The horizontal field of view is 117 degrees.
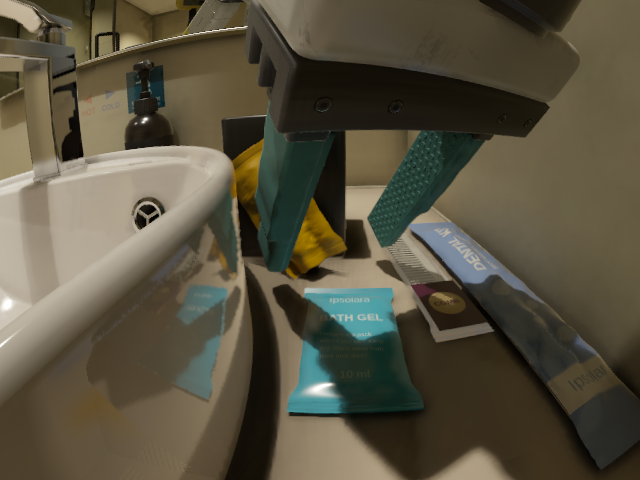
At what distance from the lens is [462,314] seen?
0.149 metres

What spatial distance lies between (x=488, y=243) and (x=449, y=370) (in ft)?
0.449

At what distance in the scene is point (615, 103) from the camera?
8.9 cm

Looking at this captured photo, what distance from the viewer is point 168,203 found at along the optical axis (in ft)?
0.718

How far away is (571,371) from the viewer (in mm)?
95

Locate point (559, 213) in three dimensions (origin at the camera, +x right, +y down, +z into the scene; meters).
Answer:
(0.136, -0.015, 0.142)

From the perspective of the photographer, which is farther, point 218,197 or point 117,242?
point 117,242

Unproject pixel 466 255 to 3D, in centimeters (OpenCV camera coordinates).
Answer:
(10.0, 1.1, 19.8)

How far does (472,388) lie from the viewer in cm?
11.1

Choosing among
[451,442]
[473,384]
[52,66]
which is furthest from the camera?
[52,66]

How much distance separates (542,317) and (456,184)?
168mm

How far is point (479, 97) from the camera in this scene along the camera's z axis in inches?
3.18

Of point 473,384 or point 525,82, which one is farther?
point 473,384

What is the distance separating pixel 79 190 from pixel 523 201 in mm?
342

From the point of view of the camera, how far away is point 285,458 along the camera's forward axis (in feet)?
0.289

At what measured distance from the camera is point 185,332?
64 millimetres

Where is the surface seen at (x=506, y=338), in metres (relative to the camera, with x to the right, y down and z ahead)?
(0.096, 0.051, 0.136)

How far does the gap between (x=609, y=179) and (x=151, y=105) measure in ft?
1.344

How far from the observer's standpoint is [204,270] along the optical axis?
0.249 feet

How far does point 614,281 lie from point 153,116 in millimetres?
419

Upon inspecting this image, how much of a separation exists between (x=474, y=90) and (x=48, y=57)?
0.343 metres

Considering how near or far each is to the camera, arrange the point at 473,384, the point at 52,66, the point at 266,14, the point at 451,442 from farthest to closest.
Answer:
the point at 52,66 > the point at 473,384 > the point at 451,442 > the point at 266,14

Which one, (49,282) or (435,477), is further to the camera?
(49,282)
